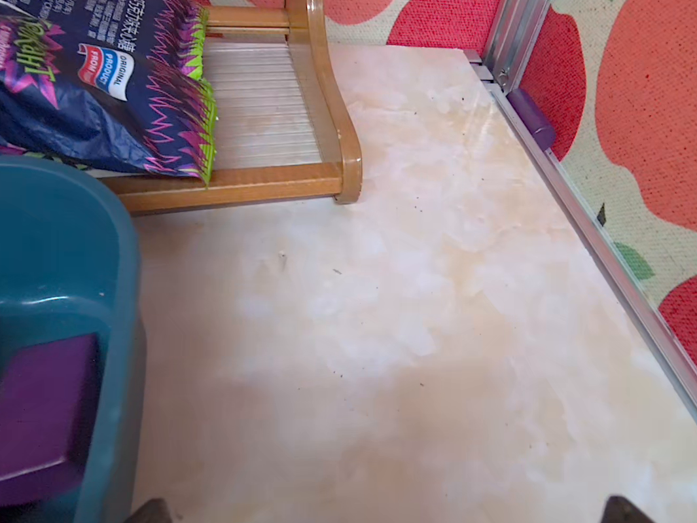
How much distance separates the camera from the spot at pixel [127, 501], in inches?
5.7 in
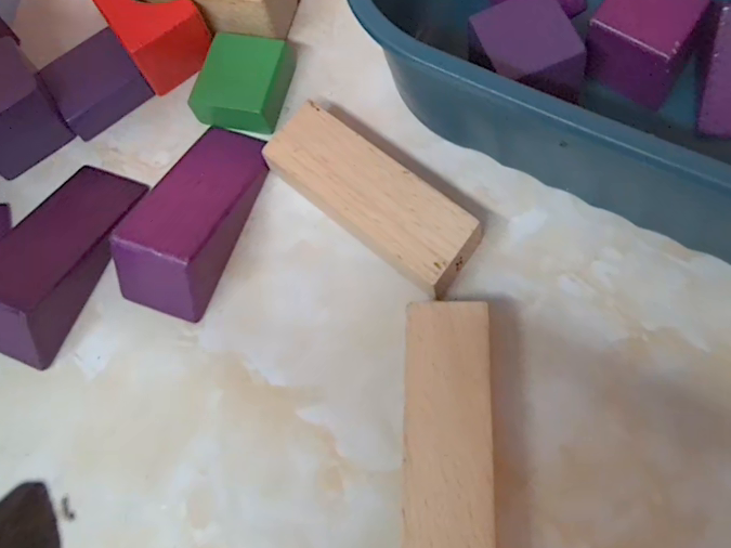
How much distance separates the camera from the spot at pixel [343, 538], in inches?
8.6 in
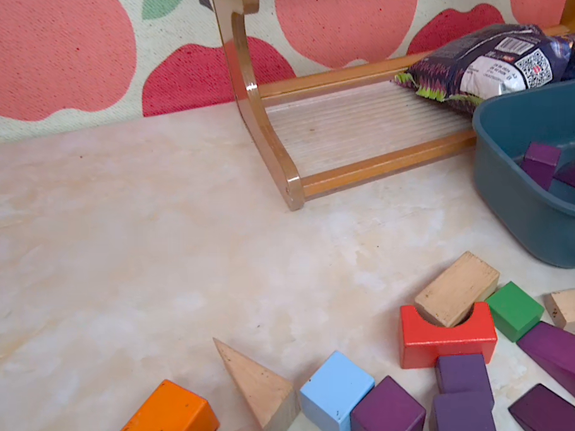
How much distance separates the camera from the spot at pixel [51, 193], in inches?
17.2 in
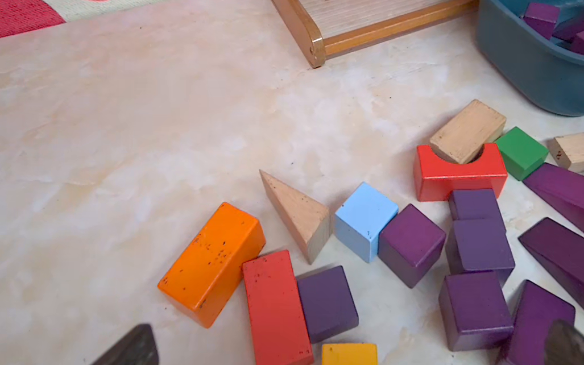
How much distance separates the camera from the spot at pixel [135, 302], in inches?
10.5 in
